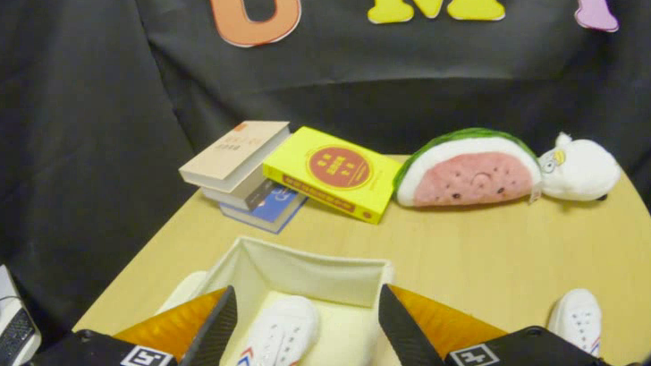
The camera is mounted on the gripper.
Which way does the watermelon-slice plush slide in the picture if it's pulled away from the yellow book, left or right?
right
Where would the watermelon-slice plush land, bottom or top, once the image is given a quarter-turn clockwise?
bottom
